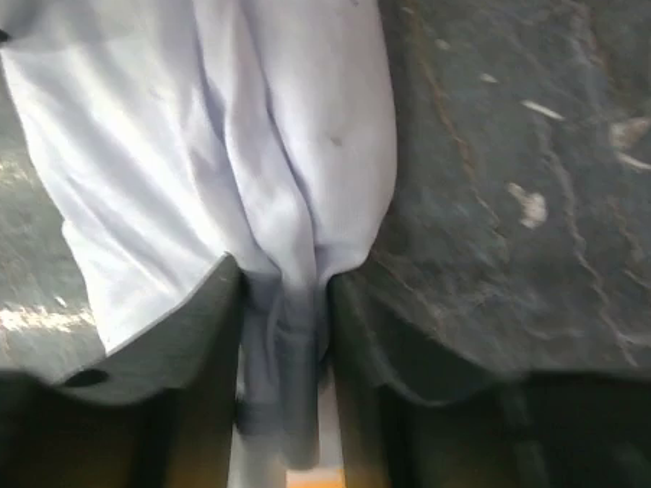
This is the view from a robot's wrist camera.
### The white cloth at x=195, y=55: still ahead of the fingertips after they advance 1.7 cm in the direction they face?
yes

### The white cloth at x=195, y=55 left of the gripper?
yes

